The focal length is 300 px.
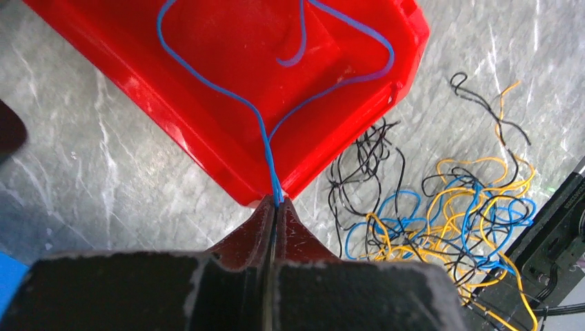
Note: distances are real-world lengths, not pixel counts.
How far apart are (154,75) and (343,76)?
0.125 meters

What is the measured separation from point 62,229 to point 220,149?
0.143 m

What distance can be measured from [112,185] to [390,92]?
0.187m

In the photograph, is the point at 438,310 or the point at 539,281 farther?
the point at 539,281

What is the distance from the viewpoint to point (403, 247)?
0.270 meters

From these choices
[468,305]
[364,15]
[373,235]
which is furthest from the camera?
[468,305]

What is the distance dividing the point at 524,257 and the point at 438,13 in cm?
27.2

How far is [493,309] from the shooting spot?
0.334m

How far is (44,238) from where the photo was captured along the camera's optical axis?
0.629 ft

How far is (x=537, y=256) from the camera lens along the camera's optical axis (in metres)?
0.316

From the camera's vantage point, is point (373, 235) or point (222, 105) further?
point (373, 235)

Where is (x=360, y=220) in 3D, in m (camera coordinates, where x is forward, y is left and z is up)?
(0.254, -0.058, -0.045)

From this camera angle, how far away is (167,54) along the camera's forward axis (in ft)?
0.586

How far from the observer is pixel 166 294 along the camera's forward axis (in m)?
0.031

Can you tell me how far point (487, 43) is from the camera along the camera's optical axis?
239 mm

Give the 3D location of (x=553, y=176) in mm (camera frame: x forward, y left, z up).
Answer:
(303, -269, -10)

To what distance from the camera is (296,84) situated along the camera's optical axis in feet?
0.675

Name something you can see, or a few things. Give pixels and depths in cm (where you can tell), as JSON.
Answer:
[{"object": "blue cable", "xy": [227, 93]}, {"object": "red bin", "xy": [138, 83], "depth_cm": 11.3}]
